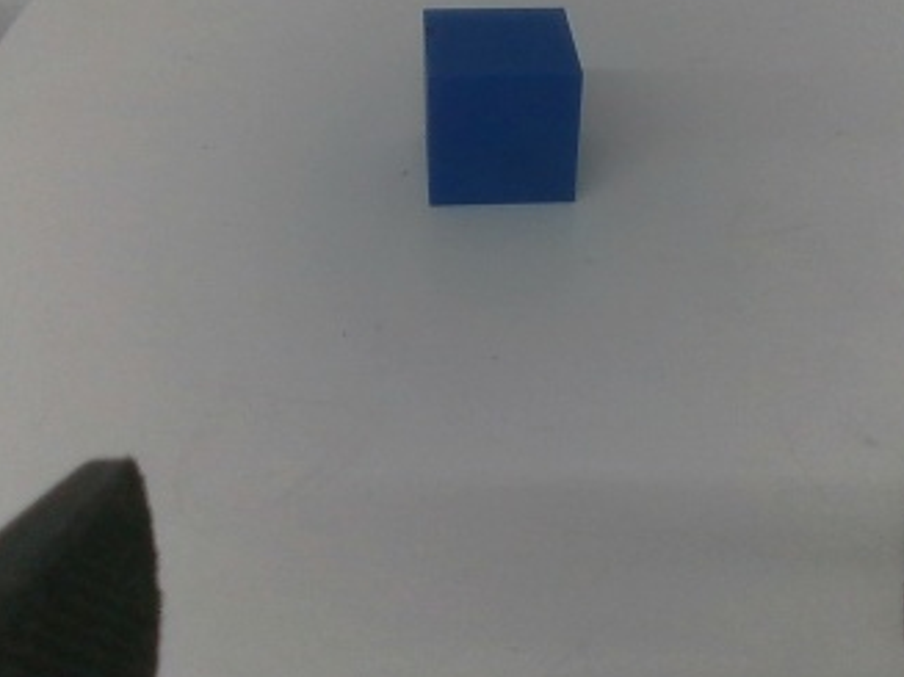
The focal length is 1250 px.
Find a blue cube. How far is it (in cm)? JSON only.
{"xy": [498, 51], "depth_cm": 41.6}
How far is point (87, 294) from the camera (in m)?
0.394
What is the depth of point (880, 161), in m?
0.462
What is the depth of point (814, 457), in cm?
33.6
